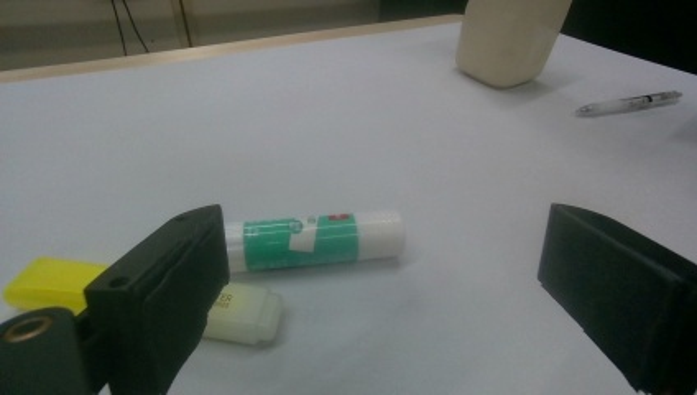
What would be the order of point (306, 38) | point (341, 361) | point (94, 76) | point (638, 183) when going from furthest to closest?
point (306, 38) → point (94, 76) → point (638, 183) → point (341, 361)

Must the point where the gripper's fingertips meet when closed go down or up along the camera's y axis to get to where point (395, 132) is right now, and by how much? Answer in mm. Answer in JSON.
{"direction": "up", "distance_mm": 63}

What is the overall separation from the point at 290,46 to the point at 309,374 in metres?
0.39

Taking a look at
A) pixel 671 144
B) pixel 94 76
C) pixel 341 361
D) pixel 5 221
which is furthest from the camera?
pixel 94 76

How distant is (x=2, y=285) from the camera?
17.6 cm

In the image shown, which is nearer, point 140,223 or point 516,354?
point 516,354

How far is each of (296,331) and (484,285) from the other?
0.10 m

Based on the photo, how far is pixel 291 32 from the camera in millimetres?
1627

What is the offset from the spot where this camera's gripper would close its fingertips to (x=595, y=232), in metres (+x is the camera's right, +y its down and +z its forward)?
(0.042, 0.000, -0.039)

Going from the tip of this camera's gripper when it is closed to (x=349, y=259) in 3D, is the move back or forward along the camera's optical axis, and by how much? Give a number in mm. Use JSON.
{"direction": "forward", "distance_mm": 74}

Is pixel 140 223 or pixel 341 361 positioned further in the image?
pixel 140 223

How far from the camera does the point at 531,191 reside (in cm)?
25.6

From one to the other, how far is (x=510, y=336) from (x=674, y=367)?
12.0 cm

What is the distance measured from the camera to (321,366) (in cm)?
15.6

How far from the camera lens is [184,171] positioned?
0.815ft

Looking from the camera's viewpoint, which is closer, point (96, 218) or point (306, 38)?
point (96, 218)

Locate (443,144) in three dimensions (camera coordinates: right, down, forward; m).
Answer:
(0.078, -0.045, 0.297)

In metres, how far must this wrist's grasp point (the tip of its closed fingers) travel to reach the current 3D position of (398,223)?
0.08

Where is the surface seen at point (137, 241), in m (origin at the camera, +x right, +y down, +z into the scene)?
(-0.120, 0.024, 0.201)

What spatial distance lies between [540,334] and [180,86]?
0.36m

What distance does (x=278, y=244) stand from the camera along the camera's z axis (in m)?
0.18

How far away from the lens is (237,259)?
175 millimetres

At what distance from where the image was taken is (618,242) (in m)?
0.07

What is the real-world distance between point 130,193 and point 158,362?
20.2cm

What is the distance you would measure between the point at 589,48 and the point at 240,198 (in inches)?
21.57

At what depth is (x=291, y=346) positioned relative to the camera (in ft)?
0.53

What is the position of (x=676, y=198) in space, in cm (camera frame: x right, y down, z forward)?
(24.1, 0.0, 26.1)
